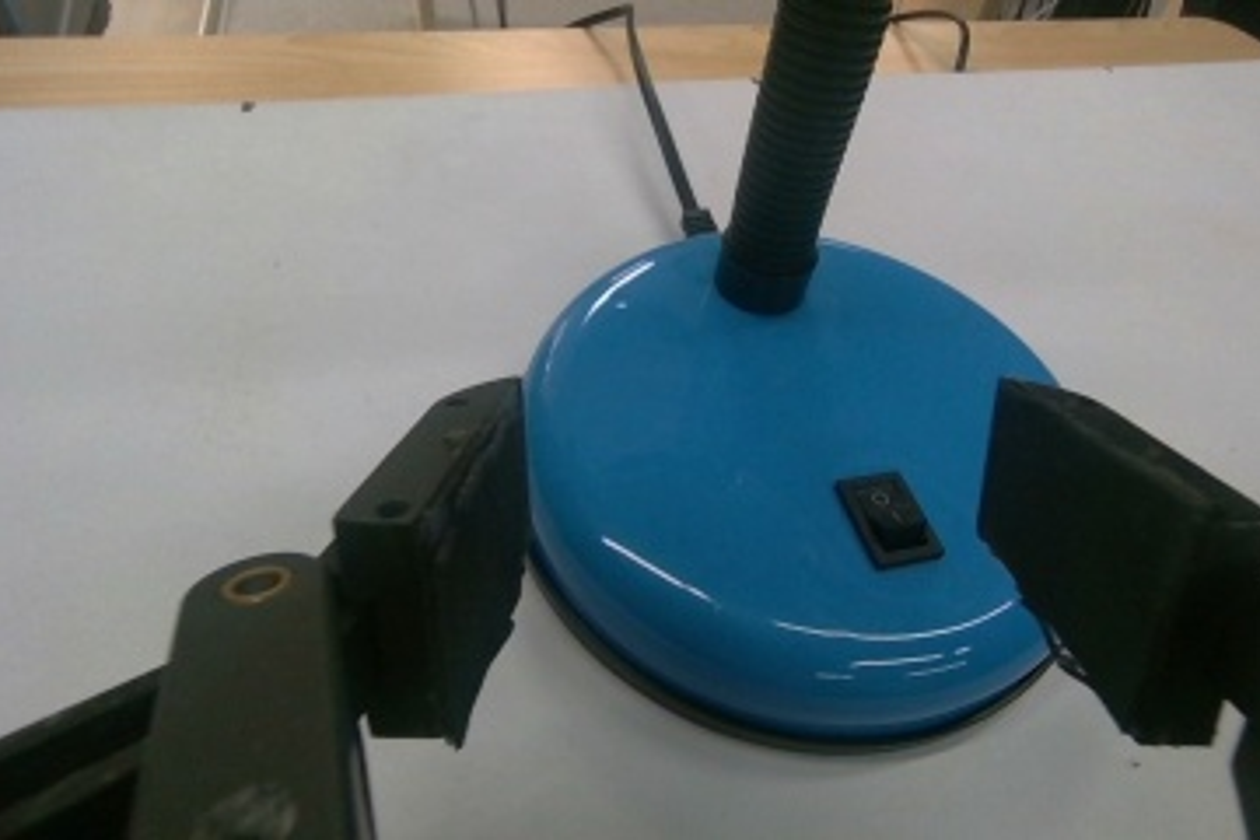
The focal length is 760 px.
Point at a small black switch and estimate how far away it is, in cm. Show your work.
Pixel: (887, 516)
Edges: (870, 478), (912, 563)
Size in the image = √((912 − 870)² + (563 − 478)²) = 95 px
True size ≈ 2.0 cm
Distance from the camera = focal length × true size / size in the image = 760 × 2.0 / 95 = 16.0 cm
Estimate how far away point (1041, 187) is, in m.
0.301
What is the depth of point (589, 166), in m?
0.274
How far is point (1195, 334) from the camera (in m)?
0.251
